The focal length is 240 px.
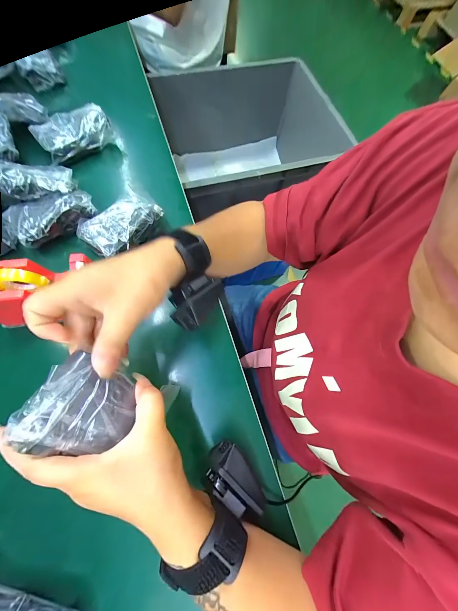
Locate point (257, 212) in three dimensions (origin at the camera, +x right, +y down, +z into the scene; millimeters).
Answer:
(35, -117, 298)

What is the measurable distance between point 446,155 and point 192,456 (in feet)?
1.18

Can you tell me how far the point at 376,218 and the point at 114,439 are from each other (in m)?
0.28

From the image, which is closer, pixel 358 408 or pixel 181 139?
pixel 358 408

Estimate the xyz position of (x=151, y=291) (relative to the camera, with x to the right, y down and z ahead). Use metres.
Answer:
(-0.061, -0.011, 0.189)

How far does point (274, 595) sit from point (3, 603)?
23.6 cm

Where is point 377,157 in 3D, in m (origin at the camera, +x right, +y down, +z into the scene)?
(0.123, -0.123, 0.196)

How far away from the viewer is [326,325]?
0.25 metres

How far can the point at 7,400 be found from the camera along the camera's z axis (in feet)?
1.27

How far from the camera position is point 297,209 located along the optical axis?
0.852ft

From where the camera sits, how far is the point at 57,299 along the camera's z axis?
0.549ft

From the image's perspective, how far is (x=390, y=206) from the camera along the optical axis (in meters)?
0.19

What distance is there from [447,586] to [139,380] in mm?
223

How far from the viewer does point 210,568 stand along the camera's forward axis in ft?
0.54

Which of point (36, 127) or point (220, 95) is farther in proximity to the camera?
point (220, 95)

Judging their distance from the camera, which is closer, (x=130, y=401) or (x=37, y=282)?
(x=130, y=401)

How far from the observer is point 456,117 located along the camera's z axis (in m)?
0.16

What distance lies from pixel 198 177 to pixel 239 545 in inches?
42.64

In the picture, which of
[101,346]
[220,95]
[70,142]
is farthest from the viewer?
[220,95]

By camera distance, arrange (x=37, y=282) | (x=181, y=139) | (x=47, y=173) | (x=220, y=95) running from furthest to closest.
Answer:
(x=181, y=139)
(x=220, y=95)
(x=47, y=173)
(x=37, y=282)

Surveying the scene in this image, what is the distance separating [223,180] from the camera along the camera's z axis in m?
0.53

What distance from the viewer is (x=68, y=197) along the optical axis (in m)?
0.33
